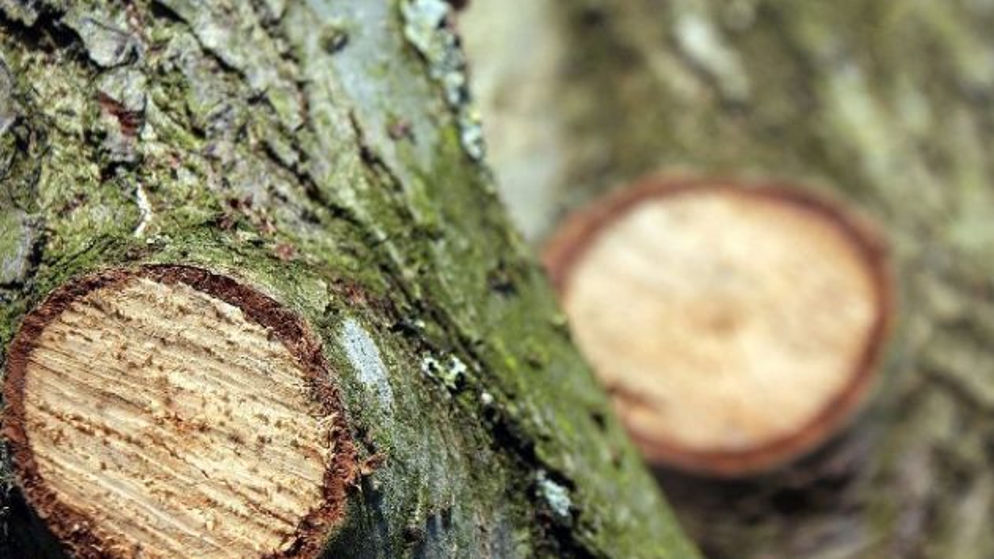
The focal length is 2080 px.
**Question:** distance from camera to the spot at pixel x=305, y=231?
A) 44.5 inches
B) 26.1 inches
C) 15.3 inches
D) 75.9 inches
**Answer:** C

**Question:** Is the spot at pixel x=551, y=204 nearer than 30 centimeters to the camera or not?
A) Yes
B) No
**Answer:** B

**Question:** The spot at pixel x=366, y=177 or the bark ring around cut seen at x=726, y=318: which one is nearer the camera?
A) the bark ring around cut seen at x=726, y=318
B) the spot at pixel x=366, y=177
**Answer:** B

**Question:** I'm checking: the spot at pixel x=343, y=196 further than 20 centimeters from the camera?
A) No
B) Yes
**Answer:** B

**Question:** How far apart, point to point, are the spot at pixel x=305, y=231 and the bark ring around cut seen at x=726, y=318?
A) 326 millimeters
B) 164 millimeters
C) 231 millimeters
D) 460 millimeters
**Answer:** B

